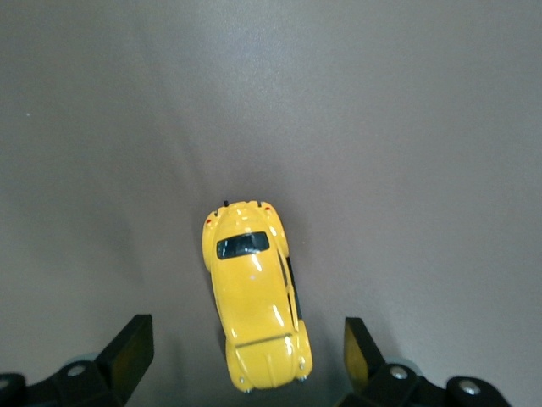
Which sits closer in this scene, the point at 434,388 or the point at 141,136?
the point at 434,388

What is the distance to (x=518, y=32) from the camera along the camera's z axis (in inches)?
7.62

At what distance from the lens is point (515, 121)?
0.639 feet

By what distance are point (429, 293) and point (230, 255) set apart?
0.122 metres

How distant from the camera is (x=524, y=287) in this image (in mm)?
197

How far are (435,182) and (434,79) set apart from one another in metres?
0.061

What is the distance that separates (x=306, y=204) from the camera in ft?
0.627

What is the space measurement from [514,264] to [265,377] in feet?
0.532

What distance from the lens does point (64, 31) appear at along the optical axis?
0.182 m

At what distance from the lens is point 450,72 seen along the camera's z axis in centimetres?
19.2

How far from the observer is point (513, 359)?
19.8cm

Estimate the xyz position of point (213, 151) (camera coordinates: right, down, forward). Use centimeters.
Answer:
(-3.4, -3.1, 18.8)

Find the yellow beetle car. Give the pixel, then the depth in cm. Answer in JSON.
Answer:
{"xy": [255, 298], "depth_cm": 16.4}

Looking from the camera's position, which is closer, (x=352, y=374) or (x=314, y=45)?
(x=352, y=374)

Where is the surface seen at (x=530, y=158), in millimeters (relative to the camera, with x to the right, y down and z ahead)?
(155, -28, 196)

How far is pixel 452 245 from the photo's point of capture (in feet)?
0.639

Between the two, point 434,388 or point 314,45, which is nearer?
point 434,388

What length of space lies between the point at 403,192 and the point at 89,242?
0.603 feet
